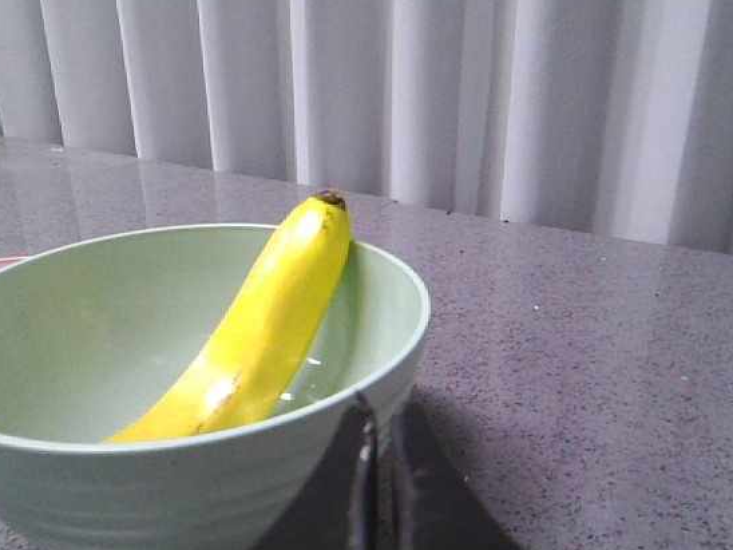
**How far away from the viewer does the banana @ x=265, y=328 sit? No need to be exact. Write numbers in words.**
twenty-nine centimetres

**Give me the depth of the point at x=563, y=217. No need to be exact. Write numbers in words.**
sixty-eight centimetres

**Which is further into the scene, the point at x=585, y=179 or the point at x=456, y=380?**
the point at x=585, y=179

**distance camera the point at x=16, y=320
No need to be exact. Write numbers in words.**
thirty centimetres

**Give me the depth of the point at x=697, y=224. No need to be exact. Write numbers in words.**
sixty-one centimetres

